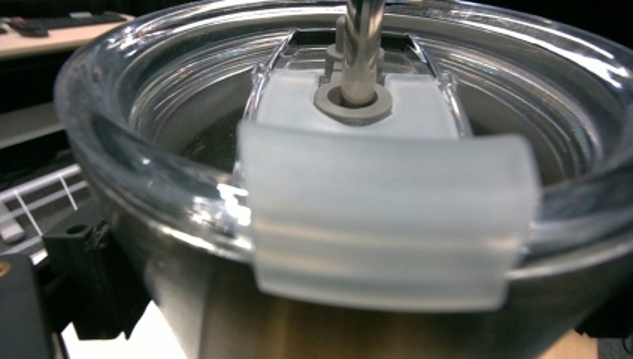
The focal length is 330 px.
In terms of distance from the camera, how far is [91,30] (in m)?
1.378

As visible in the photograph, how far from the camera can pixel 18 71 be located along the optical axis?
1.530 metres
